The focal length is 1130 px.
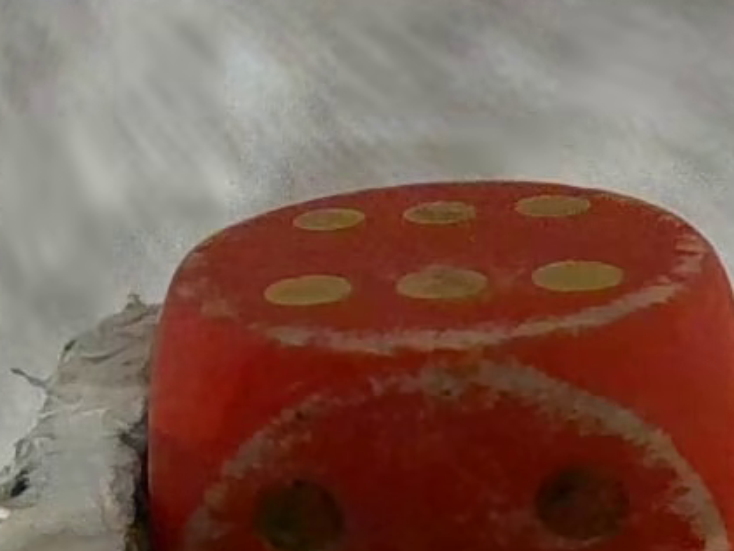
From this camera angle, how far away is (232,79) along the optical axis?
232mm

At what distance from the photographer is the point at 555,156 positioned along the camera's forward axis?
0.762 ft

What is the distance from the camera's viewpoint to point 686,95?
0.737 ft

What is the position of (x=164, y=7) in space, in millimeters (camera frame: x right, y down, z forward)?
(-40, -52, 227)

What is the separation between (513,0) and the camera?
0.220m

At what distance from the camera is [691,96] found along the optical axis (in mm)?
225

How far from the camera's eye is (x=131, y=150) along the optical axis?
241mm

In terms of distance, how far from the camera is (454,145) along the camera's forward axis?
0.233 meters

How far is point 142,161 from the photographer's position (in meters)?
0.241

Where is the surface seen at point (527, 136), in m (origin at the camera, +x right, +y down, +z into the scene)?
(0.032, -0.027, 0.231)

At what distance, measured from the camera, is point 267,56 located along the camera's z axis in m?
0.229

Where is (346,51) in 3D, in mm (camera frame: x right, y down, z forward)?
(-4, -43, 228)
